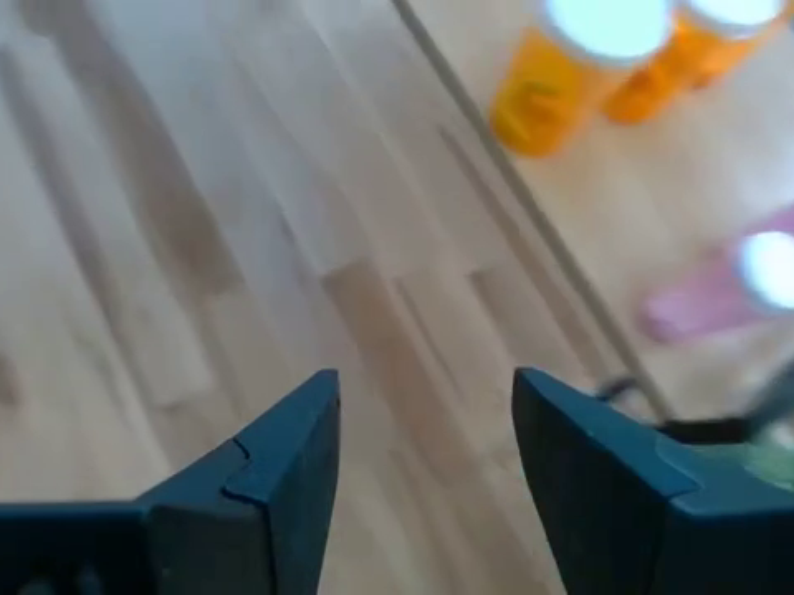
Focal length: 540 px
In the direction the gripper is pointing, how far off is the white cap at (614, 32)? 10.2 centimetres.
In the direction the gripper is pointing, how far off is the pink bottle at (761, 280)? 8.4 centimetres.
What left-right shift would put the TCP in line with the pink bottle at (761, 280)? 12.4 centimetres to the right.
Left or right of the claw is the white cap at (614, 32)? Right.
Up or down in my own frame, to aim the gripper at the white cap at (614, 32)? Up.
